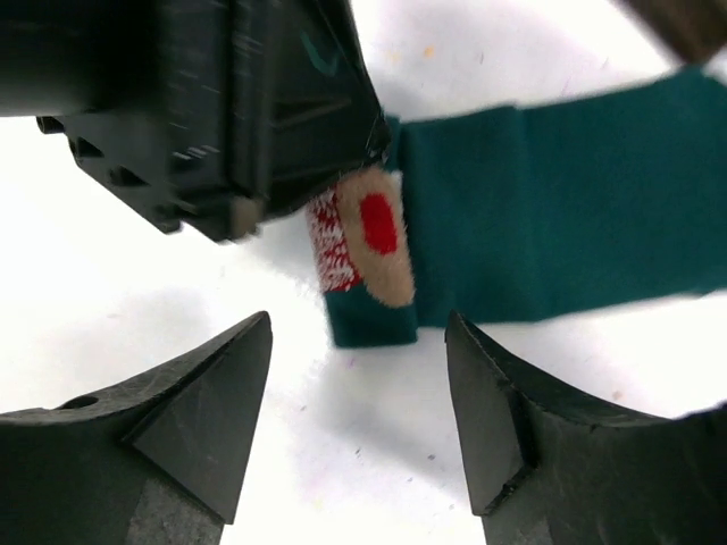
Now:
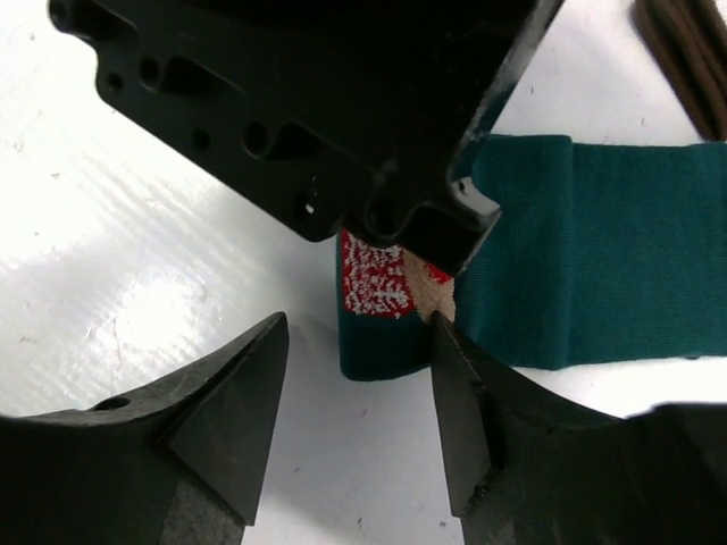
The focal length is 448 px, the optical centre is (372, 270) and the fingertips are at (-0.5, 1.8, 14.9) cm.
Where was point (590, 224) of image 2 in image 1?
[554, 179]
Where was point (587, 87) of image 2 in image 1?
[536, 47]
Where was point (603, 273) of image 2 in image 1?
[576, 224]
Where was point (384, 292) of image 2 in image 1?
[335, 269]
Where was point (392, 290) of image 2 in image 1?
[340, 266]
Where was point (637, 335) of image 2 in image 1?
[624, 279]
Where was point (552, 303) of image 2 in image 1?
[523, 261]
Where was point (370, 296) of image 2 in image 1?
[328, 275]
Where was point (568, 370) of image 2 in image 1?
[555, 322]
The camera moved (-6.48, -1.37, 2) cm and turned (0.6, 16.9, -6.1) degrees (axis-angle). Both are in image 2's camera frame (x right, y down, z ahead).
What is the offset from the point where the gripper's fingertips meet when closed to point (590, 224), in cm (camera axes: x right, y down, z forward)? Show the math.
Same point in image 1: (554, 179)
Lens distortion: small
With the camera's turn undone = (554, 179) rotated by (-0.6, -16.9, 6.1) degrees = (420, 202)
Parallax in x = 420 - 590 = -170 px
Pixels from centre = 420 - 372 = 48 px
Depth = (focal length * move right - pixels from centre * move ahead) / parallax = (448 * (-6.48) - 48 * 2) / (-170) = (-2903.04 - 96) / (-170) = -2999.04 / (-170) = 17.6 cm
Right of the camera = (x - centre x) * depth / focal length = (590 - 372) * 17.6 / 448 = 8.6 cm
Down from the camera = (y - centre y) * depth / focal length = (224 - 270) * 17.6 / 448 = -1.8 cm
From the fingertips = (right, down, depth) - fingertips = (8.6, -1.8, 17.6) - (-0.5, 1.8, 14.9) = (9.1, -3.6, 2.7) cm
If I closed now, would that point be between the fingertips? no
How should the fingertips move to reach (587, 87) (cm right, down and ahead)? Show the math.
Same point in image 1: (536, 47)
Lens distortion: small
With the camera's turn undone = (536, 47) rotated by (-0.6, -16.9, 6.1) degrees = (417, 78)
Parallax in x = 417 - 587 = -170 px
Pixels from centre = 417 - 372 = 45 px
Depth = (focal length * move right - pixels from centre * move ahead) / parallax = (448 * (-6.48) - 45 * 2) / (-170) = (-2903.04 - 90) / (-170) = -2993.04 / (-170) = 17.6 cm
Right of the camera = (x - centre x) * depth / focal length = (587 - 372) * 17.6 / 448 = 8.4 cm
Down from the camera = (y - centre y) * depth / focal length = (87 - 270) * 17.6 / 448 = -7.2 cm
From the fingertips = (right, down, depth) - fingertips = (8.4, -7.2, 17.6) - (-0.5, 1.8, 14.9) = (8.9, -9.0, 2.7) cm
If I closed now, would that point be between the fingertips? no
